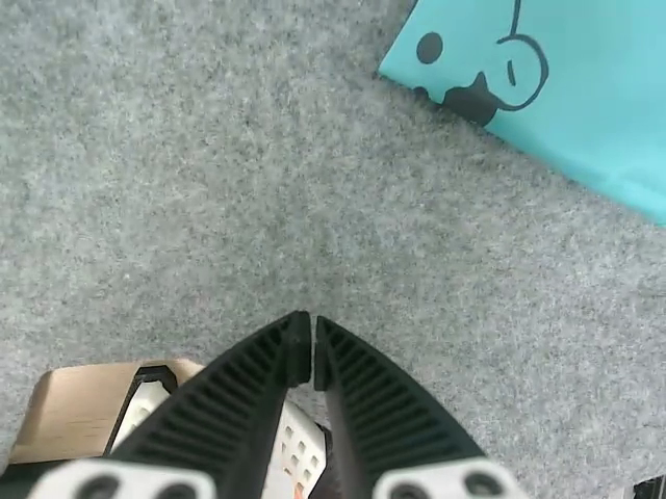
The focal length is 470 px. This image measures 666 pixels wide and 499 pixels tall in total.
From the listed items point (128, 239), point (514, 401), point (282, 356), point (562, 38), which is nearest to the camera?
point (282, 356)

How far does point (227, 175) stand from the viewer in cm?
20.3

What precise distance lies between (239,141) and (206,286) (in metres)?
0.066

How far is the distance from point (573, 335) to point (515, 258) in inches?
2.04

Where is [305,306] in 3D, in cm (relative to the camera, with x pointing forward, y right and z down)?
(21.8, -1.8, 2.6)

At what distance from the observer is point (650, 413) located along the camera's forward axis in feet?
0.811

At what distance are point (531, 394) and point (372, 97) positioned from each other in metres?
0.167

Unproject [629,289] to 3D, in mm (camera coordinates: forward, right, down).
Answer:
(230, 140, 19)

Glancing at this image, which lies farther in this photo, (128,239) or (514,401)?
(514,401)

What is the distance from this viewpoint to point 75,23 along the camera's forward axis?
183 mm

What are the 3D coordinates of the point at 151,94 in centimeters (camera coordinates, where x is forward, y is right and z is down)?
(19.2, -7.8, -6.4)

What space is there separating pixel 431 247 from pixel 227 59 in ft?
0.390

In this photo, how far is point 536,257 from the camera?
0.729ft

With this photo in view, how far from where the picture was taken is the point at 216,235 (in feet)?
0.684

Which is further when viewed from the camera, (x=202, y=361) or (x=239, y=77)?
(x=202, y=361)

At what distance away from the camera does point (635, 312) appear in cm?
23.4

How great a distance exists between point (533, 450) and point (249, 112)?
0.728 feet

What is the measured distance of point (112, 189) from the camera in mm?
203

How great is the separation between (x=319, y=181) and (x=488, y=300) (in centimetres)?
9.9

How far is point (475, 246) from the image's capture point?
21.9 cm

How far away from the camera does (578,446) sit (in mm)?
248

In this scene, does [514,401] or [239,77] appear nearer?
[239,77]

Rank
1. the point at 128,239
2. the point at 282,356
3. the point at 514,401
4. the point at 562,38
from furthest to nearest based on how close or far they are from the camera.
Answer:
the point at 514,401
the point at 128,239
the point at 562,38
the point at 282,356
